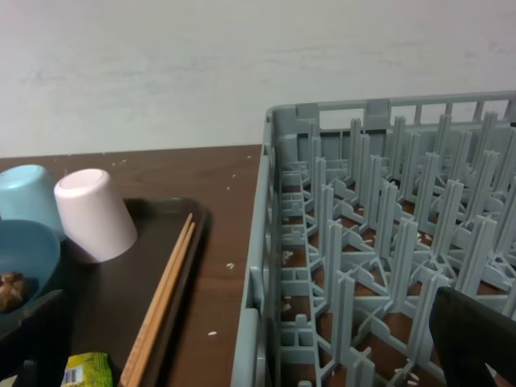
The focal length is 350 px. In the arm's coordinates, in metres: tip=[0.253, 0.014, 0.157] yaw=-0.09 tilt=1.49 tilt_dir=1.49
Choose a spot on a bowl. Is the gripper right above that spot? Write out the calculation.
Bowl: at (0, 246)
Spot straight below the gripper: below the image
Offset right in the image ≈ -0.288 m
Offset up in the image ≈ 0.228 m
Image right, in the arm's axes = (cos(yaw), sin(yaw)) = (cos(-0.09), sin(-0.09)) = (0.996, -0.090)
Image up, in the arm's axes = (-sin(yaw), cos(yaw)) = (0.090, 0.996)
Move = offset right × image right + offset up × image up = -0.288 × (0.996, -0.090) + 0.228 × (0.090, 0.996) = (-0.266, 0.253) m
Target = tip + move = (0.253, 0.014) + (-0.266, 0.253) = (-0.013, 0.267) m
Distance to move = √((-0.266)² + 0.253²) = 0.367 m
Lined up (within 0.02 m)? 0.367 ≥ 0.02, so no
